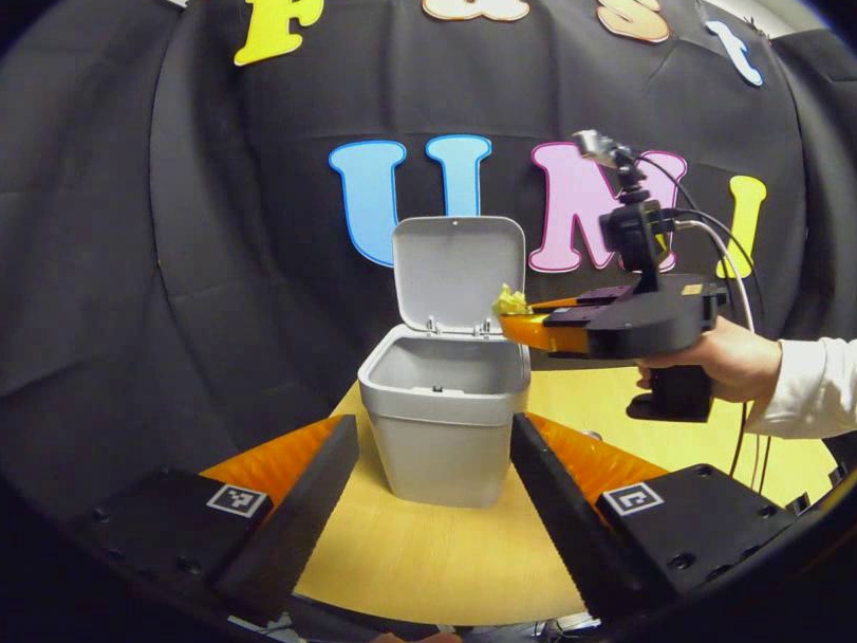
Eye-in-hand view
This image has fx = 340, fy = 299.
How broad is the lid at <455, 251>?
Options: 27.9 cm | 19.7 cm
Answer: 19.7 cm
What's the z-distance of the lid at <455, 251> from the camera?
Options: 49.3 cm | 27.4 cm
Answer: 49.3 cm
